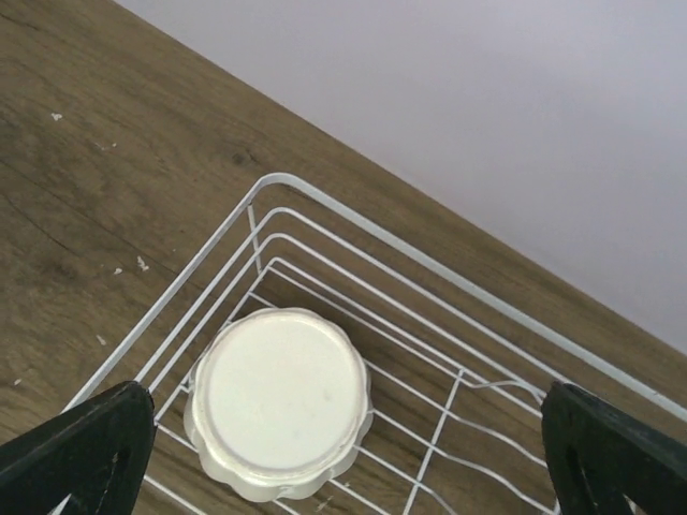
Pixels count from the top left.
Relative to the camera, the small white scallop-edged bowl sits at a depth of 28 cm.
Width-wise, the small white scallop-edged bowl comes in at 12 cm.
The small white scallop-edged bowl at column 277, row 413 lies at a distance from the rack at column 292, row 247 of about 17 cm.
